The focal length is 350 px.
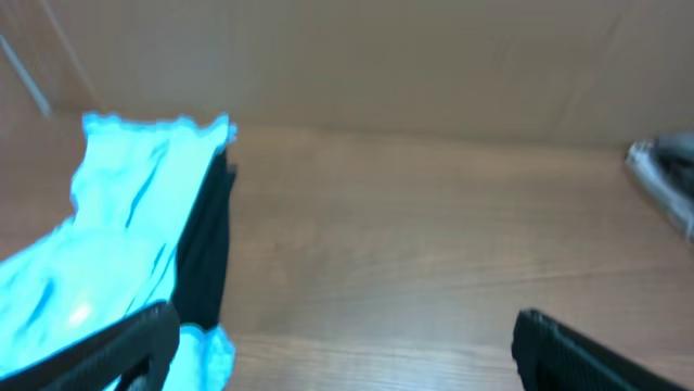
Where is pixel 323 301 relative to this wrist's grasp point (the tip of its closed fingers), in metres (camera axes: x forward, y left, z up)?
(0.314, 0.028, -0.088)

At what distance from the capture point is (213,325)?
14.83 inches

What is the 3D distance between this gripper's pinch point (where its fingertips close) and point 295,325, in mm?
318

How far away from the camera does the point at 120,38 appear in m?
0.522

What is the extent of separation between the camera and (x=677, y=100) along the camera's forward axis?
1.939ft

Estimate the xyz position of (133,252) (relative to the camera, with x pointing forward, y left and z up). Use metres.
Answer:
(0.408, 0.251, -0.065)

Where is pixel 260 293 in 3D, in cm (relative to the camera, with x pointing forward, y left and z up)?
(41.2, 10.3, -11.4)

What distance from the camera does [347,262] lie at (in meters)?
0.447

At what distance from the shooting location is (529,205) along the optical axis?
1.744 feet

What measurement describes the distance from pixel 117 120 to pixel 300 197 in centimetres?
38.2

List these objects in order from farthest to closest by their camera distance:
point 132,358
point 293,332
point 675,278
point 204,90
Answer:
point 204,90, point 675,278, point 293,332, point 132,358

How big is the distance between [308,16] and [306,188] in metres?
0.244

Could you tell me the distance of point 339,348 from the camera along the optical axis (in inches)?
14.75

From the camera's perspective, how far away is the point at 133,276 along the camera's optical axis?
39.2cm

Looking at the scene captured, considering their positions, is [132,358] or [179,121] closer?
[132,358]

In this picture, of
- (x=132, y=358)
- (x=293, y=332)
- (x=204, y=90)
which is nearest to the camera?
(x=132, y=358)

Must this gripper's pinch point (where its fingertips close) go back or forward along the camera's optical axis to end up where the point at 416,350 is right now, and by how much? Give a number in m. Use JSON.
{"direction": "forward", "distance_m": 0.282}

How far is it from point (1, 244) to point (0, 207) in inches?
2.76

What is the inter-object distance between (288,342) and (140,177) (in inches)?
12.42

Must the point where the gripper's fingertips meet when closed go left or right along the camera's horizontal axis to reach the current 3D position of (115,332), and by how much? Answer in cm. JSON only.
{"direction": "left", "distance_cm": 4.7}

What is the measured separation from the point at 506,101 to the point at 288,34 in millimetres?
373

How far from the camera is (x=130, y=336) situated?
0.244ft

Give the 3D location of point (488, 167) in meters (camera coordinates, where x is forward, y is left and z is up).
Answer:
(0.585, -0.232, 0.048)

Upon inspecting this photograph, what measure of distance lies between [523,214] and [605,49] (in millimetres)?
282

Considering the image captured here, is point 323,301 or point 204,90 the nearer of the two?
point 323,301

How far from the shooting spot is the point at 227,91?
0.586 meters
